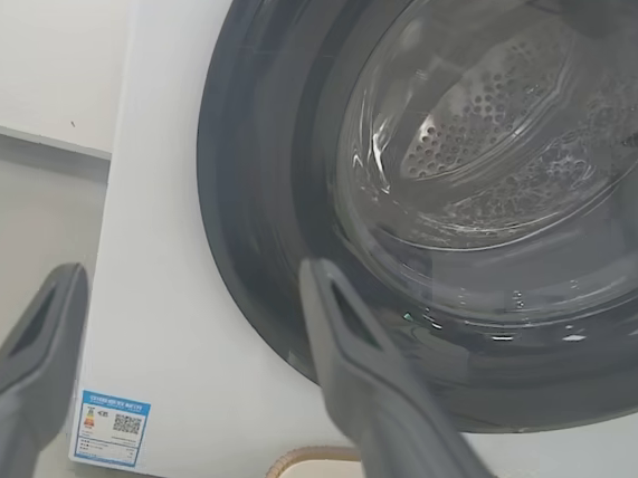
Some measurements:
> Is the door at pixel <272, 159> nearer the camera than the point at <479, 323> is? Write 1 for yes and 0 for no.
1
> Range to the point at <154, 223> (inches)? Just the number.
15.2
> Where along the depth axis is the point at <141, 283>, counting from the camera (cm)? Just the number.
42.0
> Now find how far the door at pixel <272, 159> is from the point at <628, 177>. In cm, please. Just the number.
25.3
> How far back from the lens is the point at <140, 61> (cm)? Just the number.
31.0
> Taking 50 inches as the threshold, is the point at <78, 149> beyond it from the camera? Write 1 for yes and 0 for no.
0
